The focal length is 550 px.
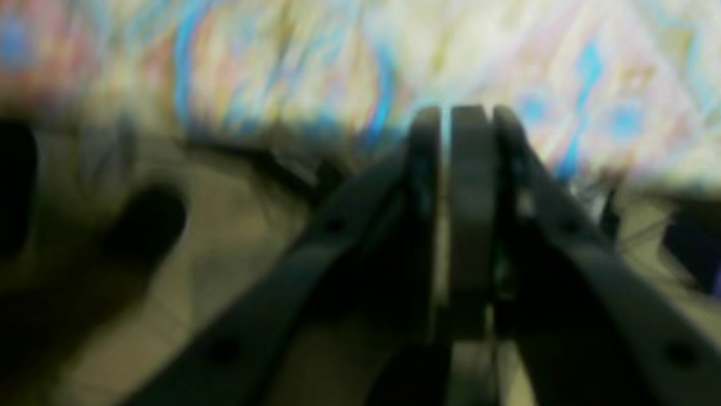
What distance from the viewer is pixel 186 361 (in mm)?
67

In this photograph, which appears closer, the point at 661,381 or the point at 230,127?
the point at 661,381

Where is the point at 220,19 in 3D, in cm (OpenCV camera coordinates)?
(-5.5, -7.5, 23.5)

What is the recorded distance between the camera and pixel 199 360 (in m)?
0.066

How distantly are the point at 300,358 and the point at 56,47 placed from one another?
229mm

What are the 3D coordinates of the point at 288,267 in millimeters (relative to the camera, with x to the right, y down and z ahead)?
(-9, 9, 77)

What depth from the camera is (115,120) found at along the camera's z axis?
0.256m

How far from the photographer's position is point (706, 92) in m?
0.212

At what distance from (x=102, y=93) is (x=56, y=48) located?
2.5cm

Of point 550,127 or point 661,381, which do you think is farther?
point 550,127

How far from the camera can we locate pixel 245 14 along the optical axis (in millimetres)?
233

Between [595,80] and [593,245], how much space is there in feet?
0.549

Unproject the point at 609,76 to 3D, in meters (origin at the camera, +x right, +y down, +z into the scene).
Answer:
(0.105, -0.054, 0.217)

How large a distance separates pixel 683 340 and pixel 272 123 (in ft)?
0.680

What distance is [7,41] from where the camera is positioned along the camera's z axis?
0.252 meters

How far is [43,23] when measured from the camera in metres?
0.247

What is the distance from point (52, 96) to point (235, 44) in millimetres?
82

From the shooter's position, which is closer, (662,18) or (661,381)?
(661,381)

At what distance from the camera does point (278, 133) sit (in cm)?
24.7

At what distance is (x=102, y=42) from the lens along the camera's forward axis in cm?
24.6
